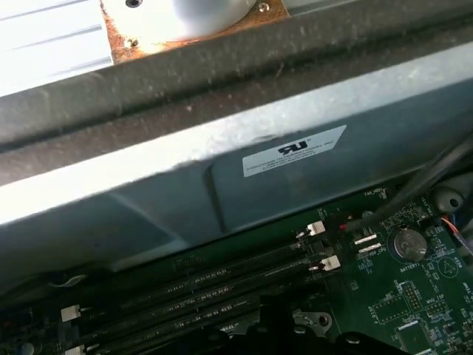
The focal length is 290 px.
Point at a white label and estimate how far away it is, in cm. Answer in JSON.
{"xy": [292, 158], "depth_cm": 9.2}
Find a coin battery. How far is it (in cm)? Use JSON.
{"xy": [406, 245], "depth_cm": 17.4}
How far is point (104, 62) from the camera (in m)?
0.253
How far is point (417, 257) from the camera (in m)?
0.172
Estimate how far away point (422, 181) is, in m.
0.115
